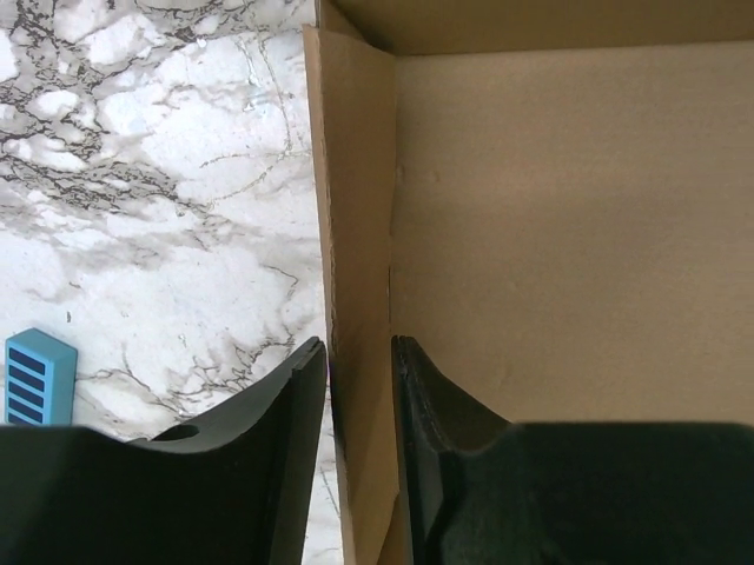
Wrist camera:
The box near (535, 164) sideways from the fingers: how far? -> right: 5.9 centimetres
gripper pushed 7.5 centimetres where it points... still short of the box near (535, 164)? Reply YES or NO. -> NO
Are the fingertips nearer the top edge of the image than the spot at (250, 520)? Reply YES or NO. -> YES
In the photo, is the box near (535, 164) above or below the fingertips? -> above
